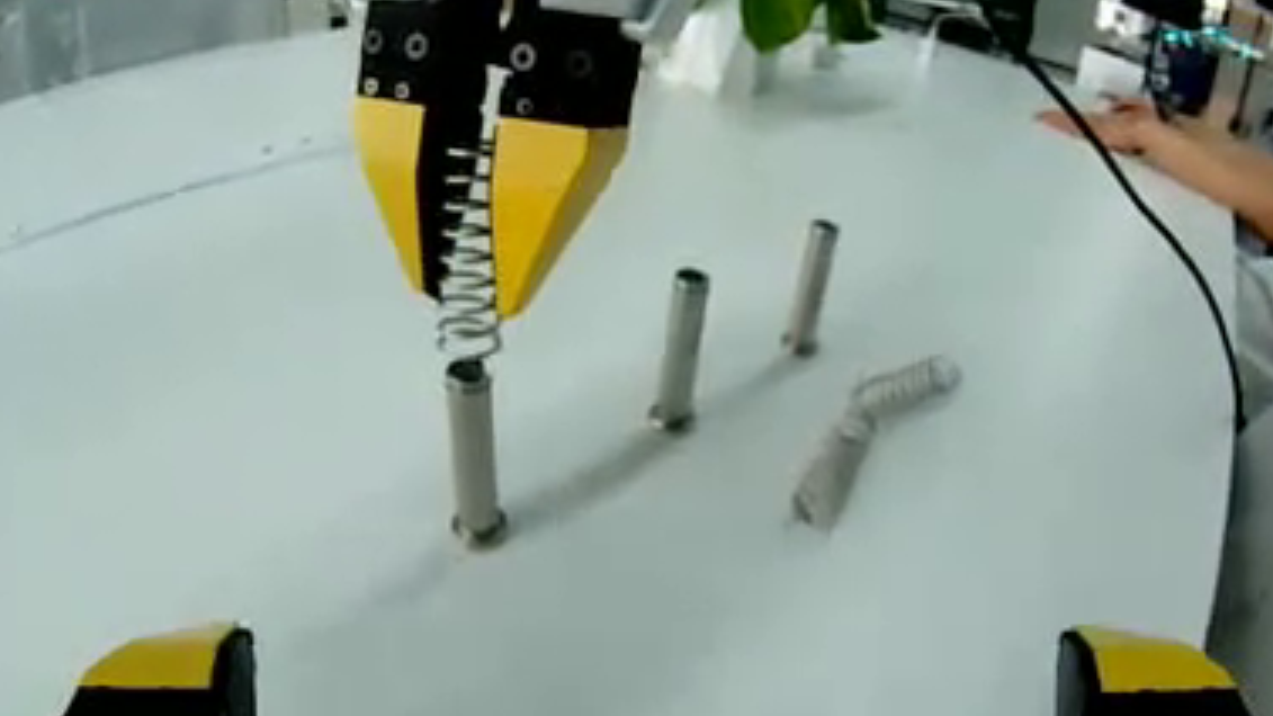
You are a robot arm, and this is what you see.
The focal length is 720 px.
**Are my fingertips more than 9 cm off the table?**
No

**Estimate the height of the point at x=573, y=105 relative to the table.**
12.5 cm

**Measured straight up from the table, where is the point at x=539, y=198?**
10.6 cm

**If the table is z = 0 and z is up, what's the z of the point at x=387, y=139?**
11.2 cm

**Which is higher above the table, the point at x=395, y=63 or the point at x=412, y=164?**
The point at x=395, y=63

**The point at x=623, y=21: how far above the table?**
14.1 cm

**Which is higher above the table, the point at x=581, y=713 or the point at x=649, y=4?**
The point at x=649, y=4

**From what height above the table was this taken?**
15.8 cm

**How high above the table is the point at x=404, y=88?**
12.4 cm

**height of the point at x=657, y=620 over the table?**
0.0 cm

